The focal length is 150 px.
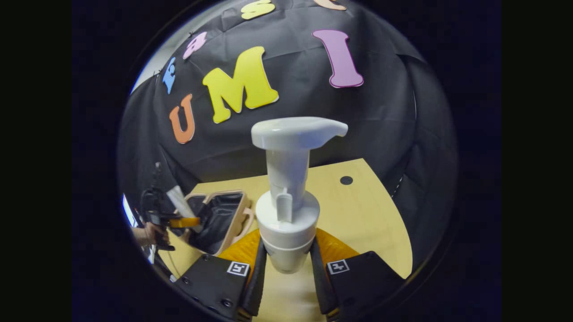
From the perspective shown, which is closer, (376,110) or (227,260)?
(227,260)

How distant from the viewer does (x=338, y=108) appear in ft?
1.82

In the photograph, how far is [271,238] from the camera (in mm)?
91

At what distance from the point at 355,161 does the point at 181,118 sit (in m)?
1.01

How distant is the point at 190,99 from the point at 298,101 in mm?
584

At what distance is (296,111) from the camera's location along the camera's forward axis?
1.879ft

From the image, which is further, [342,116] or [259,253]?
[342,116]

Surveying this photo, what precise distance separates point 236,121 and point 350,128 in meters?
0.54

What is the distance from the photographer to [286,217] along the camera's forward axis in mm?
84

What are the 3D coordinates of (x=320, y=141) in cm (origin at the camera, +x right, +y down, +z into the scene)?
(1.7, -1.7, 6.5)

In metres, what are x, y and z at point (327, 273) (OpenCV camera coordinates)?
(0.026, 0.067, 0.066)

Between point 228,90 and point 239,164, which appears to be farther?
point 239,164

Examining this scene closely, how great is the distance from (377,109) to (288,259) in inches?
29.20

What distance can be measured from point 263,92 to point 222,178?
0.64m

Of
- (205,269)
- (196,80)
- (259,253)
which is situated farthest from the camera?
(196,80)

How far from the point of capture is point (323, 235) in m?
0.12

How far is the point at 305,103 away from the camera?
21.66 inches

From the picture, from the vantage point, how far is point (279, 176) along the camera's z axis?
2.93 inches

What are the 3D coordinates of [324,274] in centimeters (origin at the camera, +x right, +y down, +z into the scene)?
(2.4, 6.9, 6.6)

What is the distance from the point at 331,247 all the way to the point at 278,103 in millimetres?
624

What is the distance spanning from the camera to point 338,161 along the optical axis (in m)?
0.72

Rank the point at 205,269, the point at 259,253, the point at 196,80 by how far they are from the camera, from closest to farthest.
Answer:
the point at 205,269, the point at 259,253, the point at 196,80

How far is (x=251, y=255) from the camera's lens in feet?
0.30
